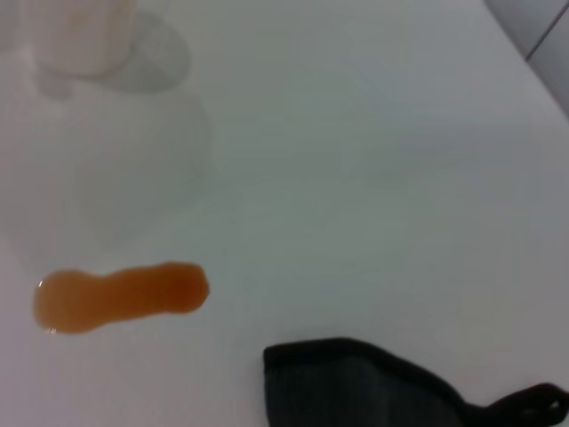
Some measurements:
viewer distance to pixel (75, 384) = 21.3 centimetres
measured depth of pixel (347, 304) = 26.4 centimetres
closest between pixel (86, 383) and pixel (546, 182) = pixel (86, 383)
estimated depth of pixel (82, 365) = 21.7 centimetres
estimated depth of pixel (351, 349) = 24.8 centimetres
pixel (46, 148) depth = 26.9 centimetres
